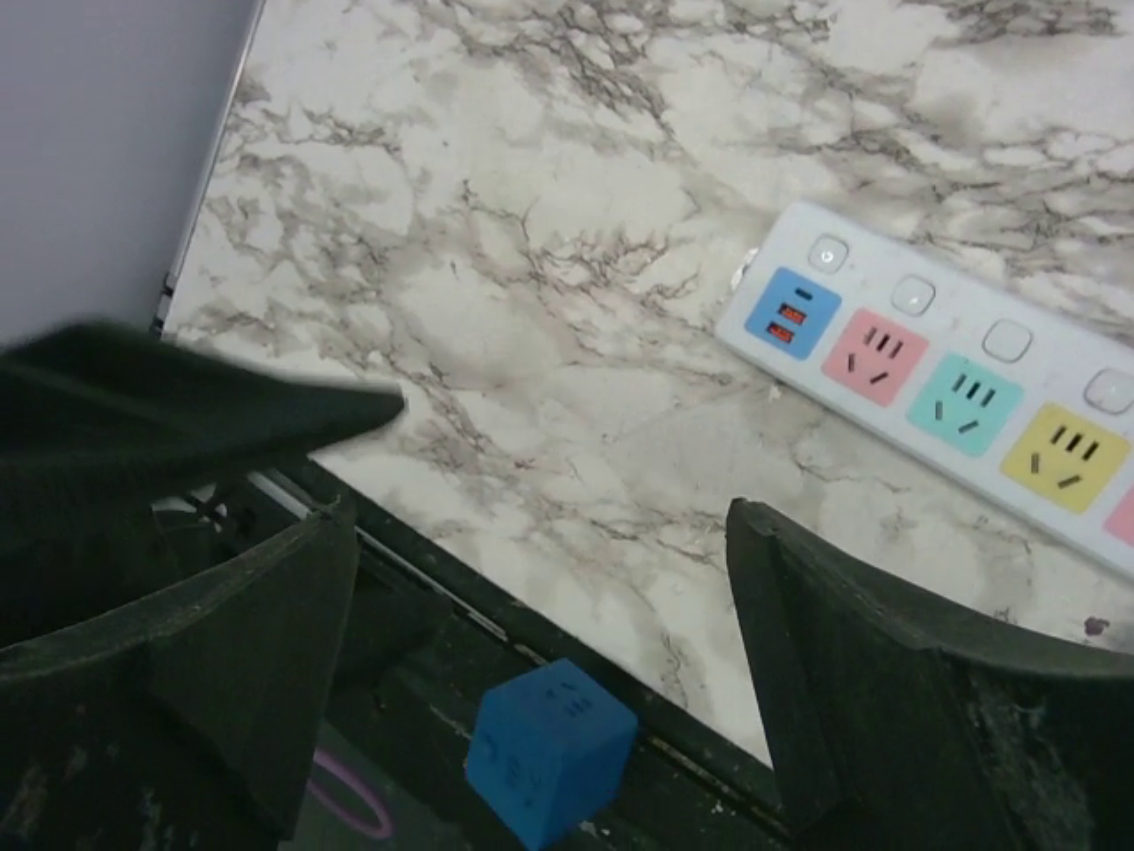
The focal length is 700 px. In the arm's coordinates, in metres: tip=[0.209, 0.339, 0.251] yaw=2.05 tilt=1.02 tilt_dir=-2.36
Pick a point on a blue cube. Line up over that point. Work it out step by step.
Blue cube: at (553, 736)
Spot straight below the gripper: (766, 495)
Offset right in the image ≈ -0.087 m
Offset up in the image ≈ -0.110 m
Image right, in the arm's axes = (cos(yaw), sin(yaw)) = (cos(2.05), sin(2.05)) = (-0.461, 0.887)
Image up, in the arm's axes = (-sin(yaw), cos(yaw)) = (-0.887, -0.461)
Move = offset right × image right + offset up × image up = -0.087 × (-0.461, 0.887) + (-0.110) × (-0.887, -0.461) = (0.138, -0.026) m
Goal = tip + move = (0.209, 0.339) + (0.138, -0.026) = (0.347, 0.313) m
Length of the move = √(0.138² + (-0.026)²) = 0.140 m
Lined up before the move (within 0.02 m)? 0.140 ≥ 0.02, so no
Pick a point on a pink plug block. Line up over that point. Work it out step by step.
Pink plug block: at (876, 353)
Spot straight below the gripper: (766, 495)
Offset right in the image ≈ 0.058 m
Offset up in the image ≈ 0.064 m
Image right, in the arm's axes = (cos(yaw), sin(yaw)) = (cos(2.05), sin(2.05)) = (-0.461, 0.887)
Image up, in the arm's axes = (-sin(yaw), cos(yaw)) = (-0.887, -0.461)
Move = offset right × image right + offset up × image up = 0.058 × (-0.461, 0.887) + 0.064 × (-0.887, -0.461) = (-0.084, 0.022) m
Goal = tip + move = (0.209, 0.339) + (-0.084, 0.022) = (0.125, 0.361) m
Length of the move = √((-0.084)² + 0.022²) = 0.087 m
Lined up before the move (within 0.02 m)? 0.087 ≥ 0.02, so no
